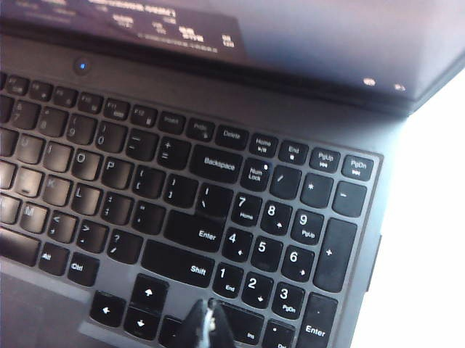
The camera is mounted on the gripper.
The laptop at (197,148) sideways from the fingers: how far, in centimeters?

Roughly 1.4 cm to the left.

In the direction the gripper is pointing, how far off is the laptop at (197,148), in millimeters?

Around 94 mm forward.

